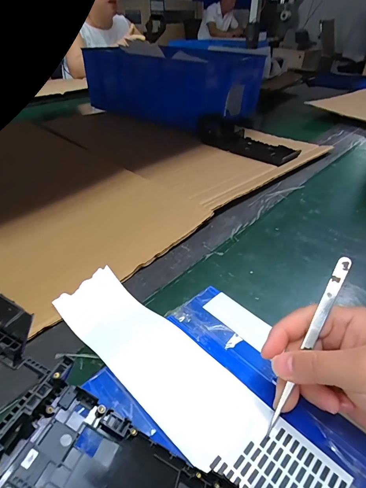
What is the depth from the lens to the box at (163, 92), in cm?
80.3
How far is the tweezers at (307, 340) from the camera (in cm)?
21.2
